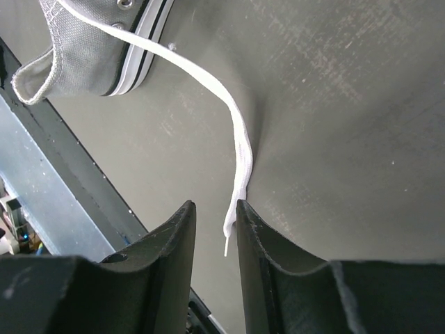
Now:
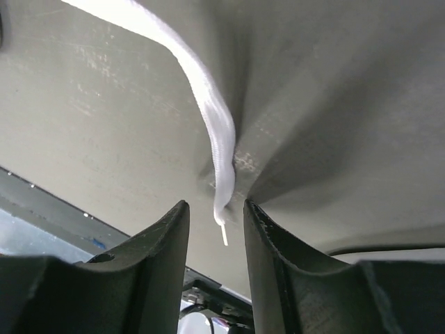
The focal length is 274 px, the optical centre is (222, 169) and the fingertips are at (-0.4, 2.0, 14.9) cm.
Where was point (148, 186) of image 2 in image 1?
[185, 196]
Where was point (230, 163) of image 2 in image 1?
[244, 188]
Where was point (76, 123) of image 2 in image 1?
[159, 138]
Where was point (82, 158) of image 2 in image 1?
[151, 163]
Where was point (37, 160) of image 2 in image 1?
[119, 158]
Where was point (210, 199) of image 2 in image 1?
[224, 216]
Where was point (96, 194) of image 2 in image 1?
[147, 194]
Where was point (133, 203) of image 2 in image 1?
[169, 208]
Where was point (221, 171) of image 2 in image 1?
[237, 191]
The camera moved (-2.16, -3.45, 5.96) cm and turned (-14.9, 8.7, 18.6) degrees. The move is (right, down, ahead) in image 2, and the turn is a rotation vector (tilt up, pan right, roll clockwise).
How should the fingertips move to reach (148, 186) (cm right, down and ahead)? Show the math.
Match in image 1: (185, 196)
Lens distortion: small
Corrected for the turn = (185, 196) rotated by (14.9, -8.7, -18.6) degrees = (141, 143)
Shift in y = 143 - 186 = -43 px
Pixels from centre = 143 - 169 = -26 px
Depth = (focal length * move down - pixels from centre * move ahead) / shift = (274 * (-3.45) - (-26) * 5.96) / (-43) = (-945.3 - (-154.96)) / (-43) = -790.34 / (-43) = 18.4 cm
Right of the camera = (x - centre x) * depth / focal length = (148 - 222) * 18.4 / 274 = -5.0 cm
Down from the camera = (y - centre y) * depth / focal length = (186 - 169) * 18.4 / 274 = 1.1 cm
From the fingertips = (right, down, depth) - fingertips = (-5.0, 1.1, 18.4) - (-0.4, 2.0, 14.9) = (-4.6, -0.9, 3.5) cm
If I closed now, would that point be between the fingertips? no
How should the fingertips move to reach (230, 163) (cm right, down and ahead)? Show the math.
Match in image 1: (244, 188)
Lens distortion: small
Corrected for the turn = (244, 188) rotated by (14.9, -8.7, -18.6) degrees = (196, 116)
Shift in y = 116 - 163 = -47 px
Pixels from centre = 116 - 169 = -53 px
Depth = (focal length * move down - pixels from centre * move ahead) / shift = (274 * (-3.45) - (-53) * 5.96) / (-47) = (-945.3 - (-315.88)) / (-47) = -629.42 / (-47) = 13.4 cm
Right of the camera = (x - centre x) * depth / focal length = (230 - 222) * 13.4 / 274 = 0.4 cm
Down from the camera = (y - centre y) * depth / focal length = (163 - 169) * 13.4 / 274 = -0.3 cm
From the fingertips = (right, down, depth) - fingertips = (0.4, -0.3, 13.4) - (-0.4, 2.0, 14.9) = (0.8, -2.3, -1.5) cm
If I closed now, would that point be between the fingertips? no
